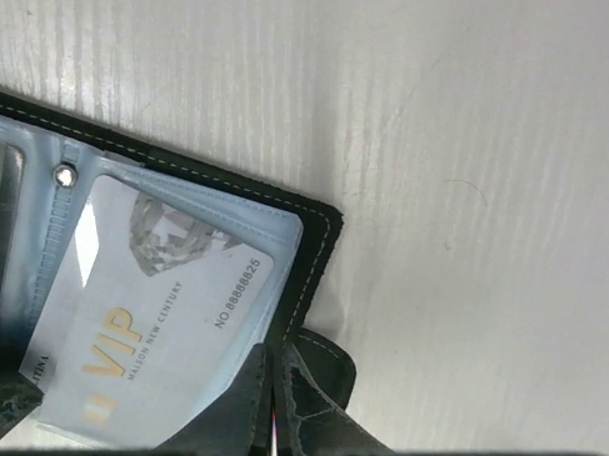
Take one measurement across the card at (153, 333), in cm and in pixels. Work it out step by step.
Actual span ~ 5.6 cm
Endpoints: (51, 291), (223, 363)
Apparent span = sqrt((223 - 51)**2 + (363 - 291)**2) = 186 px
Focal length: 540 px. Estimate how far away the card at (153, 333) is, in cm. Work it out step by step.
Depth = focal length * actual span / apparent span = 540 * 5.6 / 186 = 16.3 cm
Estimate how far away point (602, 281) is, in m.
0.168
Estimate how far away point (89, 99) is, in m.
0.142
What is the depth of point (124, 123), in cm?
14.5
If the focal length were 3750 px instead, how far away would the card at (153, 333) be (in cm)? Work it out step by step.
Depth = focal length * actual span / apparent span = 3750 * 5.6 / 186 = 112.9 cm
